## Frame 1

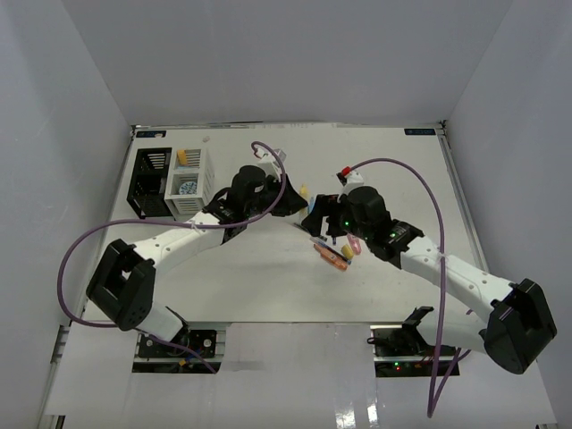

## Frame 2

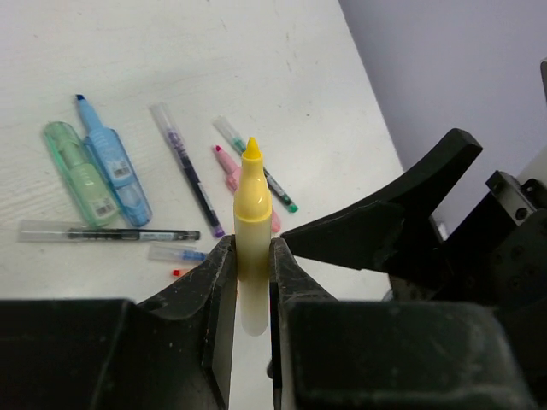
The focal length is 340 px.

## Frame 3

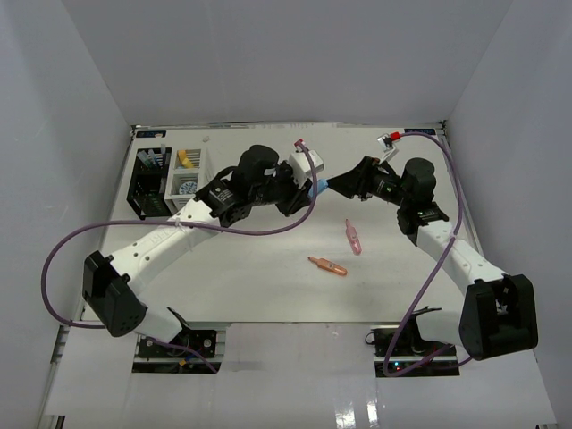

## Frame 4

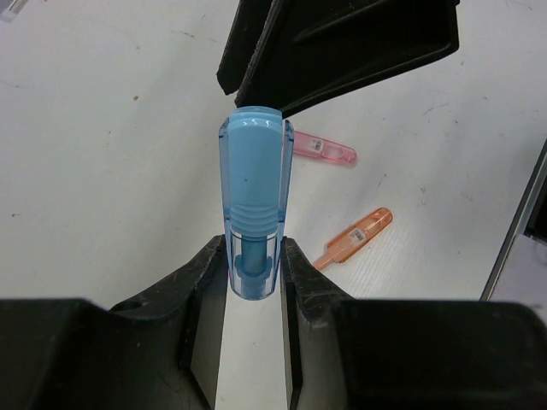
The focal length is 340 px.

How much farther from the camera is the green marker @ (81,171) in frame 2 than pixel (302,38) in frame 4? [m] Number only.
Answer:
0.138
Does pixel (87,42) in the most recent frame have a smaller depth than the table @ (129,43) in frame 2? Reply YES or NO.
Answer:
NO
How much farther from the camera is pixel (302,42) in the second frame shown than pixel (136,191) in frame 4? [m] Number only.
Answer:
0.065
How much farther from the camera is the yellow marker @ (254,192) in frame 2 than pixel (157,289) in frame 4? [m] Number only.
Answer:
0.032
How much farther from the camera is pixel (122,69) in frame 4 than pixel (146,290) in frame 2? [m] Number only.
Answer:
0.151
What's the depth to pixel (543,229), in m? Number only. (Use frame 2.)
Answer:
0.118
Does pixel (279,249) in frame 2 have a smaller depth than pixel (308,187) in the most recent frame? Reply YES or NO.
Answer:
YES
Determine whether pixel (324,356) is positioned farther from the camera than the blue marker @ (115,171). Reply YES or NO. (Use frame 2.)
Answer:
NO
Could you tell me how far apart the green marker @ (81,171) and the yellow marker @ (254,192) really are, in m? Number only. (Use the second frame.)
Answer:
0.196
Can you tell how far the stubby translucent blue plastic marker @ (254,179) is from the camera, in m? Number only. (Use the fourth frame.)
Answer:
0.127
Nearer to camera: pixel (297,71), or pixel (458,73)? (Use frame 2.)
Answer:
pixel (297,71)
